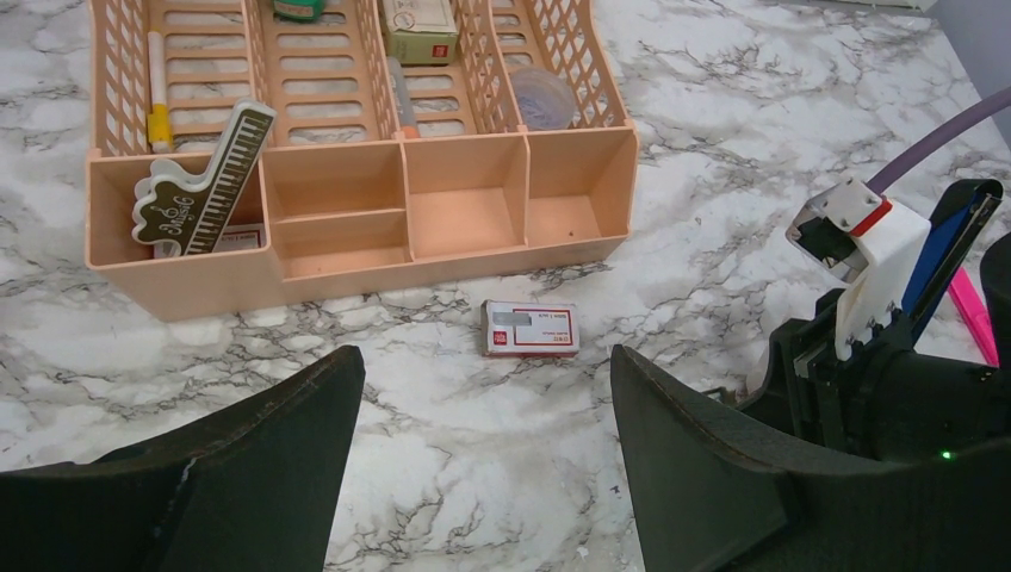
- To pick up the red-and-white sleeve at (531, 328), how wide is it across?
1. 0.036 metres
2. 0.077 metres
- 1
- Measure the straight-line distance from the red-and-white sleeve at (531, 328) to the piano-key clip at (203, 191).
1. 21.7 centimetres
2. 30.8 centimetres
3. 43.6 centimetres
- 1
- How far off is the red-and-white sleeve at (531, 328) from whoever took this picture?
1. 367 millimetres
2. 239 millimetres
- 1
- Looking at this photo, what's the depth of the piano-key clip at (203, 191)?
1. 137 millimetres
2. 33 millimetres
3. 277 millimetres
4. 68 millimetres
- 3
